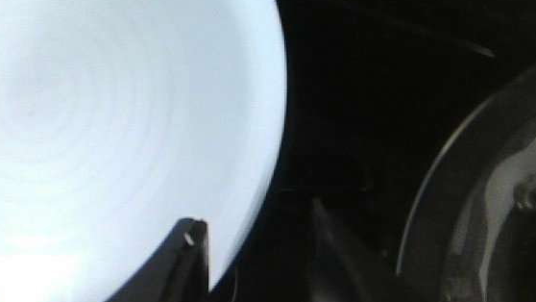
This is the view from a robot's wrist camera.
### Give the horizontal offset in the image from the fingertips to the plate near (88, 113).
Left by 0.061 m

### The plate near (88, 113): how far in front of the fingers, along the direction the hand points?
0.062 m

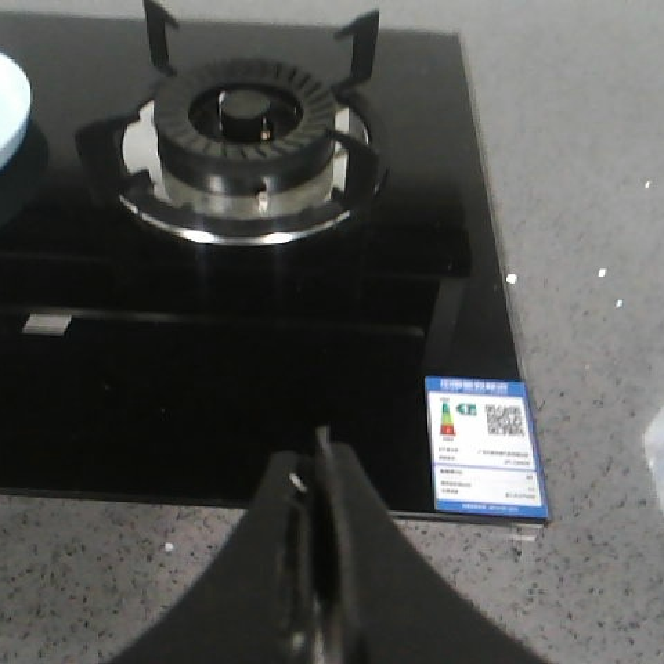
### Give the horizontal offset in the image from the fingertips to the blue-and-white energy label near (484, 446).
Right by 0.076 m

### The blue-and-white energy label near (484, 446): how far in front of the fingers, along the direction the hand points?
0.162 m

